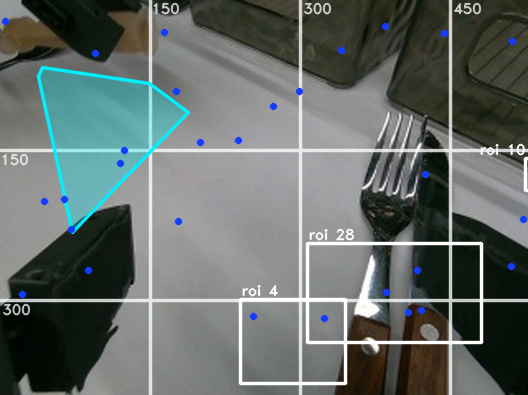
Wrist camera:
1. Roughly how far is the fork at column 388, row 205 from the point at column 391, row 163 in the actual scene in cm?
2.8 cm
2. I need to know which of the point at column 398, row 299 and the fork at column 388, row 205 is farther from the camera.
the fork at column 388, row 205
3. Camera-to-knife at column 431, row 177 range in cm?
17.7 cm
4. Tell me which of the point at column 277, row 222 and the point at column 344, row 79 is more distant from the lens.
the point at column 344, row 79
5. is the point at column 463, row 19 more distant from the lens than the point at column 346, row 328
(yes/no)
yes
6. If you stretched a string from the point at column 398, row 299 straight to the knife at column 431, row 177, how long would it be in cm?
6.7 cm
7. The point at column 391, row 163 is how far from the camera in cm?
18.5 cm
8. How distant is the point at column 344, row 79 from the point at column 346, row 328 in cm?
15.1 cm
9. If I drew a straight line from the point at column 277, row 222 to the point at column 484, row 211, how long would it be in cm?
9.3 cm
